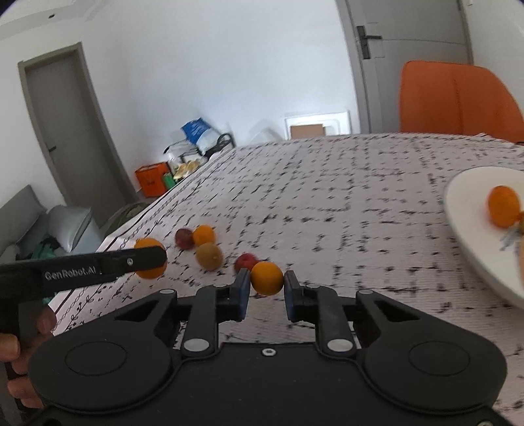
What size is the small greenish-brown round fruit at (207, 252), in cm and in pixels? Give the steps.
True span ≈ 2.7 cm
Opposite edges: (203, 244), (215, 269)
Apparent span = √((215 - 203)² + (269 - 244)²) = 28 px
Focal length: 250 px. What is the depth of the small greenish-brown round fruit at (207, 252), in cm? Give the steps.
Distance from the camera = focal length · true span / apparent span = 250 · 2.7 / 28 = 24.1 cm
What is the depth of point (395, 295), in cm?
16.0
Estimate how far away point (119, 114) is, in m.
2.13
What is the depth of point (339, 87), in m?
1.43
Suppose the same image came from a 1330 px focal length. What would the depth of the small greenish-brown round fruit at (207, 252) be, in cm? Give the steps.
Distance from the camera = focal length · true span / apparent span = 1330 · 2.7 / 28 = 128.3 cm
